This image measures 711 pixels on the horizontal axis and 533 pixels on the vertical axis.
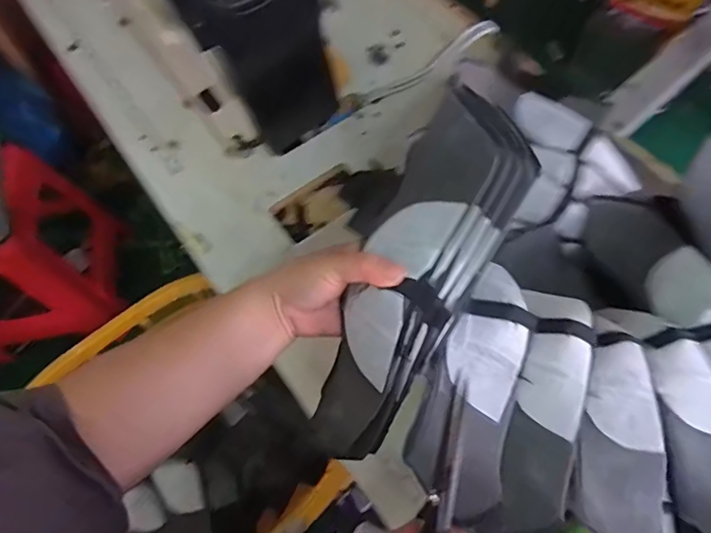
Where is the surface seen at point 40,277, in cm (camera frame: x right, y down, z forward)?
(-80.5, 2.8, 125.2)

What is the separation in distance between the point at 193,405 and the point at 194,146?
0.50 m

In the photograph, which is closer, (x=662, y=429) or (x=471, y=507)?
(x=471, y=507)

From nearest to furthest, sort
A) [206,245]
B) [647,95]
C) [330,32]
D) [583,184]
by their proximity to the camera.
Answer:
[583,184] → [206,245] → [330,32] → [647,95]

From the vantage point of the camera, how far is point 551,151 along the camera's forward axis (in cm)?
50.4

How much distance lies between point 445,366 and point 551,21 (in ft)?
7.04

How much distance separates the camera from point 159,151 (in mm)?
761

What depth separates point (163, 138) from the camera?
2.526 feet

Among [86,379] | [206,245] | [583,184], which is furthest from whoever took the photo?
[206,245]

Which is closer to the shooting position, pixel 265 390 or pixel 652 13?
pixel 265 390

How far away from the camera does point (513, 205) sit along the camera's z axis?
369mm

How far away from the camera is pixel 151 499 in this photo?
0.78 m

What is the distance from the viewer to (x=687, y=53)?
1381mm

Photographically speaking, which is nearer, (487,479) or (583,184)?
(487,479)

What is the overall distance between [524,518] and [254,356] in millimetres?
225

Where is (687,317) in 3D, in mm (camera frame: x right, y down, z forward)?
(288, 45, 425)

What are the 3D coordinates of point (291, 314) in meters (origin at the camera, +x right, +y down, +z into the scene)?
(-0.050, 0.037, 0.381)

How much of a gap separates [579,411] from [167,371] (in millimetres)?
303

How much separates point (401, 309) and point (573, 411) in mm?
151

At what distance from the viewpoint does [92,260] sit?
154.8 centimetres

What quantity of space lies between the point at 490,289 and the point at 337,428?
165 mm

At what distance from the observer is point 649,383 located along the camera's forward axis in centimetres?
37.2

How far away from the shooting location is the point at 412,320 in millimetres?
346
